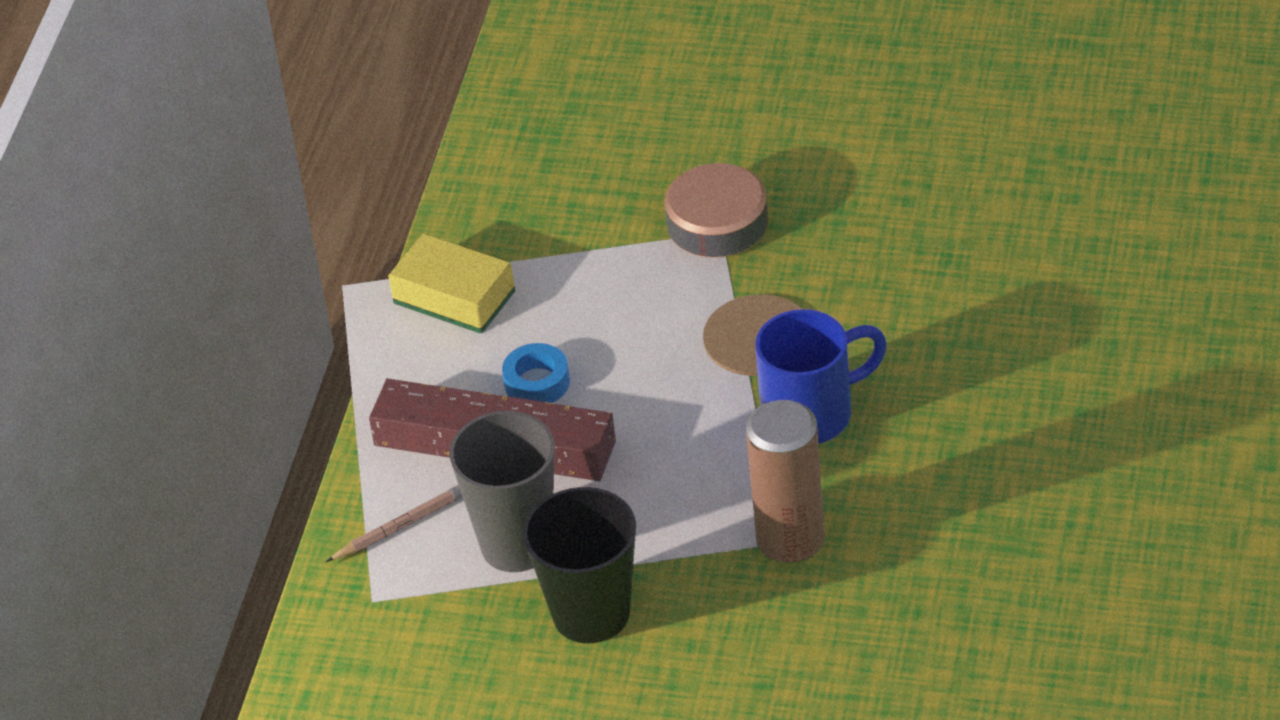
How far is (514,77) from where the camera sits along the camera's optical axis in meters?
3.401

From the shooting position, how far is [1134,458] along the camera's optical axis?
303.5cm

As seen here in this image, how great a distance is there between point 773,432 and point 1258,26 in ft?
2.382

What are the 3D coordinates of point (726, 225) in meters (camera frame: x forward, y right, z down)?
(3.200, 0.071, -0.111)

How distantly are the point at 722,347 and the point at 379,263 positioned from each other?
121.8 cm

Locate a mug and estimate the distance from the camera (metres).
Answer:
[813,365], 3.104 metres

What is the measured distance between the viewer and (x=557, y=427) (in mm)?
3059

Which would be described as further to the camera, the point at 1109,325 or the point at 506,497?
the point at 1109,325

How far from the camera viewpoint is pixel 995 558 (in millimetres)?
2975

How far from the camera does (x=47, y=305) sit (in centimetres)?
334.2

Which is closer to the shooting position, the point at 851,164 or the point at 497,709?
the point at 497,709

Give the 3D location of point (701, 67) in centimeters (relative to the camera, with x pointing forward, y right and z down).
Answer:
(339.1, 5.4, -25.5)

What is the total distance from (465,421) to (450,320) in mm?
147

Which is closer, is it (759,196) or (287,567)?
(759,196)

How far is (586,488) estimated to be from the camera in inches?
115.25

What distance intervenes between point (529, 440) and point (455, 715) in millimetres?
222

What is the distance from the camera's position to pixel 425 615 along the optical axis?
298.1cm

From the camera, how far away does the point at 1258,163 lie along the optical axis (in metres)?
3.252
